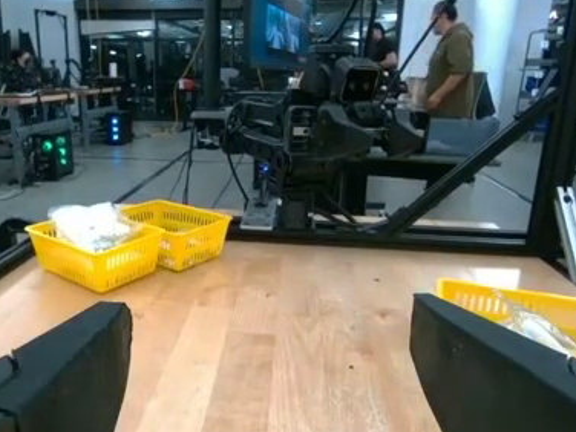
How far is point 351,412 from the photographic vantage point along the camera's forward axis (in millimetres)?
389

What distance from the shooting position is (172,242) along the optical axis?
61.9cm

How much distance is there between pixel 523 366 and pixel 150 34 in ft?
18.893

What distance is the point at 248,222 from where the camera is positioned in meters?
0.788

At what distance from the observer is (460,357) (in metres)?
0.091

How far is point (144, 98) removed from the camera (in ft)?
17.753

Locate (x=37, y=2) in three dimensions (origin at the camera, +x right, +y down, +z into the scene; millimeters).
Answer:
(-2767, -2370, 5179)

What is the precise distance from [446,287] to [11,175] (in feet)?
16.151

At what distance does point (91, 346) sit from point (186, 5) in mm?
5722

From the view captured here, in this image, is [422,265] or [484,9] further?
[484,9]

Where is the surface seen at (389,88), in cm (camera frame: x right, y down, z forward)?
(12.8, -16.4, 66.2)

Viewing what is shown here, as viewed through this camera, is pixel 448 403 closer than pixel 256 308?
Yes

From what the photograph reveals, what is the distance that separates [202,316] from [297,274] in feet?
0.543

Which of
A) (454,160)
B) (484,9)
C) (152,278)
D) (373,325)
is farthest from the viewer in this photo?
(484,9)

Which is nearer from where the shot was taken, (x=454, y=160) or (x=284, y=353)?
(x=284, y=353)

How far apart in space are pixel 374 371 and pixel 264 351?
0.328ft

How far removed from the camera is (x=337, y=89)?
633 millimetres

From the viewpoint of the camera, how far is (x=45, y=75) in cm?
496.3

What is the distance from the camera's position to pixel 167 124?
550.9 cm

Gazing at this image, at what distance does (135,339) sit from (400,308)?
0.961 ft

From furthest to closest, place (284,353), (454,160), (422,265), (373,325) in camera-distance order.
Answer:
(454,160), (422,265), (373,325), (284,353)

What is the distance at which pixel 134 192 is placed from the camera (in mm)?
3956

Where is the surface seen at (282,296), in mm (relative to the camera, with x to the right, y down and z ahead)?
(-8, 94, 584)
